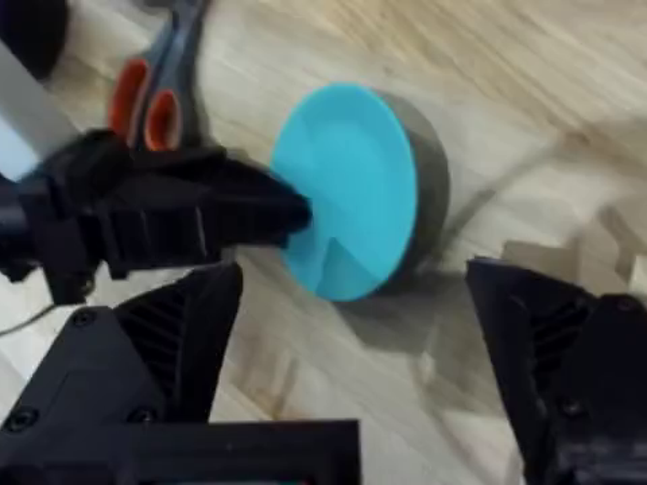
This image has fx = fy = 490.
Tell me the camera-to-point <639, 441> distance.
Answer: about 10 centimeters
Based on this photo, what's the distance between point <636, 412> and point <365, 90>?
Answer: about 18 centimeters
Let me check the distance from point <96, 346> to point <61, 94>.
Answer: about 34 centimeters
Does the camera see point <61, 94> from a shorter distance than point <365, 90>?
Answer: no
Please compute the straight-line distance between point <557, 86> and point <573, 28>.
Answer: about 3 centimeters
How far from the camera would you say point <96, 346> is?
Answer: about 14 centimeters
